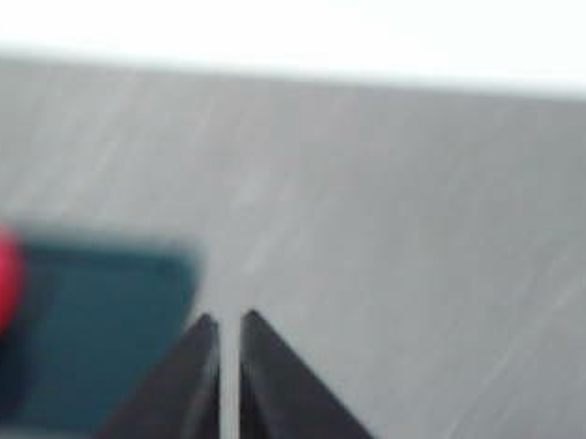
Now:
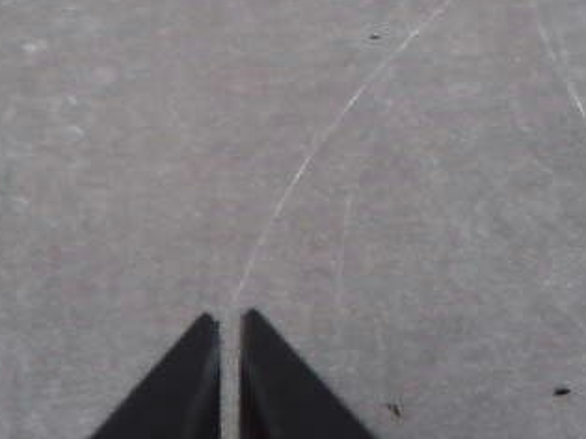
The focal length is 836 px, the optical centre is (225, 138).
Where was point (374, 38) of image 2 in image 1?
[531, 299]
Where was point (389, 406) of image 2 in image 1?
out of view
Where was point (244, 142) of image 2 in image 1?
[409, 396]
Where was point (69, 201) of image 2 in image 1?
hidden
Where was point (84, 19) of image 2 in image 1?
[296, 235]
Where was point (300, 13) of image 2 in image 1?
[471, 258]
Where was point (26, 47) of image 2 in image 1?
[251, 260]
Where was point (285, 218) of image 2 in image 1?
out of view
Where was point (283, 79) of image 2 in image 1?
[448, 333]
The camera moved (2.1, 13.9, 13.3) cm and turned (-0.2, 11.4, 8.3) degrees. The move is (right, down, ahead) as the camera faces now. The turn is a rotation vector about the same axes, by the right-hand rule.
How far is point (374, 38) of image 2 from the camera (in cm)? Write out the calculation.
Same point in image 1: (531, 299)
Lens distortion: small
Corrected for the turn = (531, 299) rotated by (0.2, -11.4, -8.3) degrees = (372, 256)
Disparity in y = 256 - 38 = 218 px
Pixels from centre = 256 - 138 = 118 px
Depth = (focal length × move down - pixels from centre × move ahead) / disparity = (836 × 13.9 - 118 × 13.3) / 218 = (11620.4 - 1569.4) / 218 = 10051 / 218 = 46.1 cm
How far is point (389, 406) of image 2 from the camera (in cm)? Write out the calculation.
Same point in image 1: out of view, so can't triangulate
Estimated depth ≈ 25.6 cm
